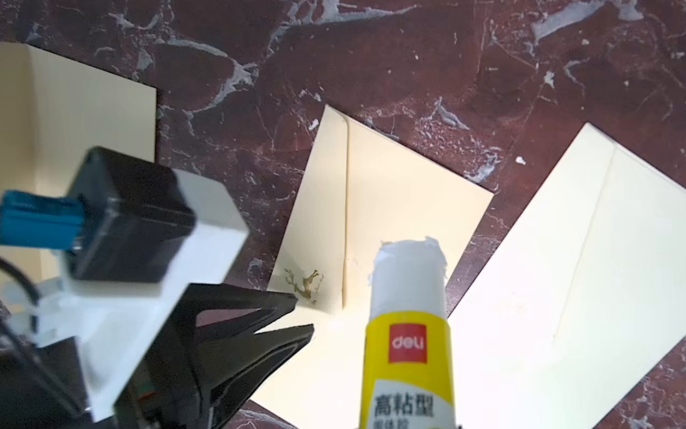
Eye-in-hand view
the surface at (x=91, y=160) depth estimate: 132 millimetres.
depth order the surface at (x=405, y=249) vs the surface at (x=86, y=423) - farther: The surface at (x=86, y=423).
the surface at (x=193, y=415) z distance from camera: 168 millimetres.
